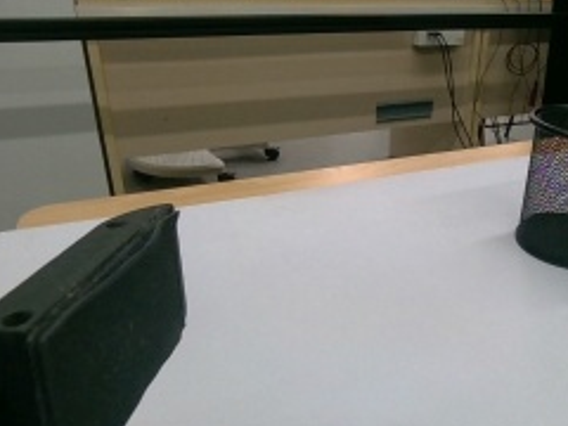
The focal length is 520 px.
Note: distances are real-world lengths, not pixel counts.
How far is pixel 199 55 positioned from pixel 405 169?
99.5 centimetres

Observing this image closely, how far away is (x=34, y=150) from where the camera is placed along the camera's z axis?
1.39 meters

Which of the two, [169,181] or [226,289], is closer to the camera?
[226,289]

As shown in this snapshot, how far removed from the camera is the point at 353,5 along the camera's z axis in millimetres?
1466

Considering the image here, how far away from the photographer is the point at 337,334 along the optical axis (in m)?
0.29

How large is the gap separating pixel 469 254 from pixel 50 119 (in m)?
1.25

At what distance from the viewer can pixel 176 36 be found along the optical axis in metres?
1.09

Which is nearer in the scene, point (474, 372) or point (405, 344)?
point (474, 372)

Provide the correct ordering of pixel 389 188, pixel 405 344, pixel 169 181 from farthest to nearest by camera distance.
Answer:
pixel 169 181, pixel 389 188, pixel 405 344

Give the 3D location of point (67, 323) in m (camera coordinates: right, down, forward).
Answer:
(-0.025, 0.013, 0.066)

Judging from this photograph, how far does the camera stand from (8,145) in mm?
1367

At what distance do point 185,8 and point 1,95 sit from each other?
478mm

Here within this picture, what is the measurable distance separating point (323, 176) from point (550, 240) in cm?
27.5

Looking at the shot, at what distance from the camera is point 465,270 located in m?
0.34

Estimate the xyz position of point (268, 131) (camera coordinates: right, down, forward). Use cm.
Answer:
(-4.0, -24.9, 158.1)

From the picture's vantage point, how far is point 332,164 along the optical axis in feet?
7.46

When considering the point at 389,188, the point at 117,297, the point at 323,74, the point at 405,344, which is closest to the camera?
the point at 117,297

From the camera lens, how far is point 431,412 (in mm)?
237

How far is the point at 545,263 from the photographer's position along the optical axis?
0.35 metres

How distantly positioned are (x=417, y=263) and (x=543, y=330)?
99 mm

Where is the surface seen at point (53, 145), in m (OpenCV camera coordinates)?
(-0.570, -0.172, 1.393)

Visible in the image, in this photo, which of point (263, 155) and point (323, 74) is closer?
point (323, 74)

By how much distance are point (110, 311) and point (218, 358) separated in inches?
8.64
